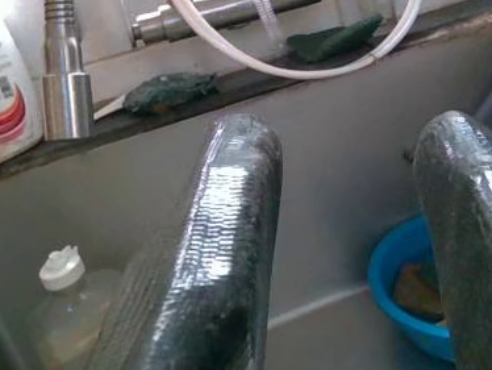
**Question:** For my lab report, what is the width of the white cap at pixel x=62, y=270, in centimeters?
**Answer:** Approximately 3.0 cm

